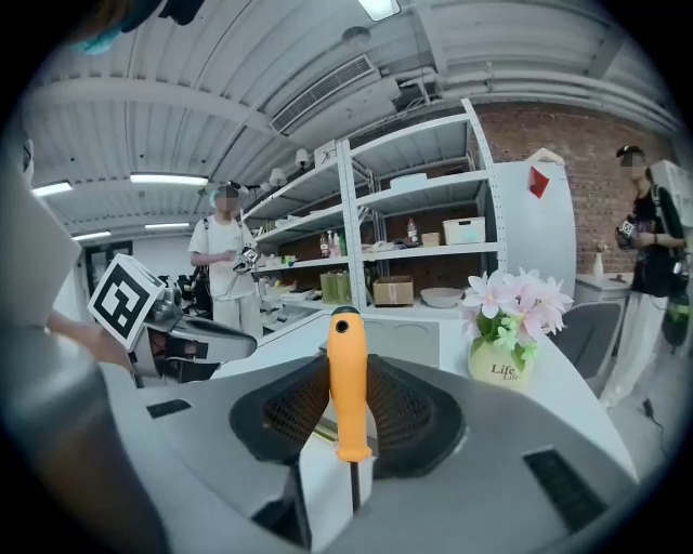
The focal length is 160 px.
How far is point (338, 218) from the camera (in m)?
1.54
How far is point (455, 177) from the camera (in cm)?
76.7
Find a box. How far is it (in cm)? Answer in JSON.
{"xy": [391, 291], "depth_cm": 114.0}
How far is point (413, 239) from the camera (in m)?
1.11
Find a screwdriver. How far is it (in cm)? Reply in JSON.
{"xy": [348, 351], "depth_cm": 10.3}
